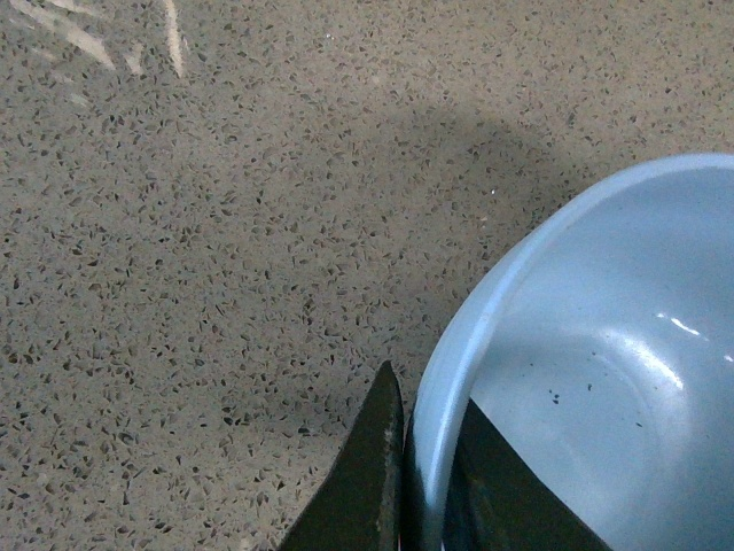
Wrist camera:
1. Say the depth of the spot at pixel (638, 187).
0.083 m.
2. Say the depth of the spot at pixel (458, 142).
0.172 m.
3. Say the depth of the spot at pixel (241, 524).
0.131 m.
